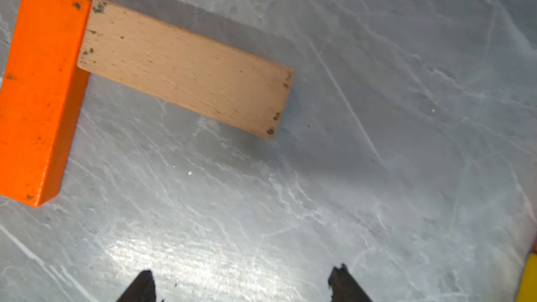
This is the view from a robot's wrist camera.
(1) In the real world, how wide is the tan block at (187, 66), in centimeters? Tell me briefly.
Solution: A gripper closing on the tan block at (187, 66) needs an opening of about 2.8 centimeters.
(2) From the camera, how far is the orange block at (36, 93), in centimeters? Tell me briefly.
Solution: Looking through the camera, the orange block at (36, 93) is about 12.8 centimeters away.
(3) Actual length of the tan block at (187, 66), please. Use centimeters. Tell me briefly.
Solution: The object referred to as the tan block at (187, 66) is roughly 8.9 centimeters long.
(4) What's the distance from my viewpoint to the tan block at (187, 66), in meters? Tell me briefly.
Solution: The distance between the lens and the tan block at (187, 66) is 0.124 meters.
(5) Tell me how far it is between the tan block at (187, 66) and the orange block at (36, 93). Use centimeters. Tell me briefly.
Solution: distance from the tan block at (187, 66) to the orange block at (36, 93) is roughly 6.7 centimeters
